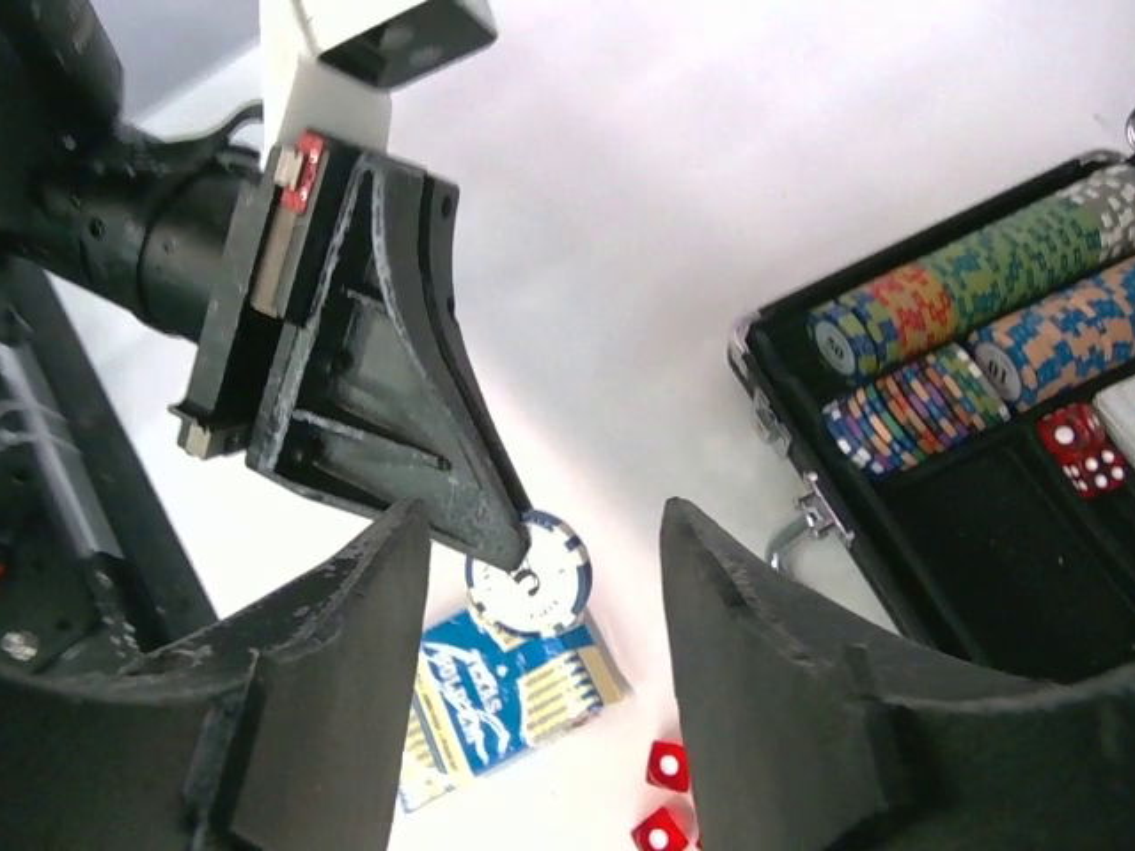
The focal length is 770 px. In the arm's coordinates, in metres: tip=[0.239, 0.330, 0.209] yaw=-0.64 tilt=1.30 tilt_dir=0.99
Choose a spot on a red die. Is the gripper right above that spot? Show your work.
Red die: pixel (1072, 433)
Where the gripper would land: (640, 645)
Error right in the picture ≈ 0.183 m
Error up in the picture ≈ 0.075 m
Picture right, in the arm's axes = (cos(yaw), sin(yaw)) = (cos(-0.64), sin(-0.64)) = (0.802, -0.597)
Picture up, in the arm's axes = (-sin(yaw), cos(yaw)) = (0.597, 0.802)
Move = error right · picture right + error up · picture up = 0.183 · (0.802, -0.597) + 0.075 · (0.597, 0.802) = (0.192, -0.049) m
Goal = tip + move = (0.239, 0.330) + (0.192, -0.049) = (0.431, 0.281) m
Distance to move = √(0.192² + (-0.049)²) = 0.198 m
Lined up (within 0.02 m)? 0.198 ≥ 0.02, so no
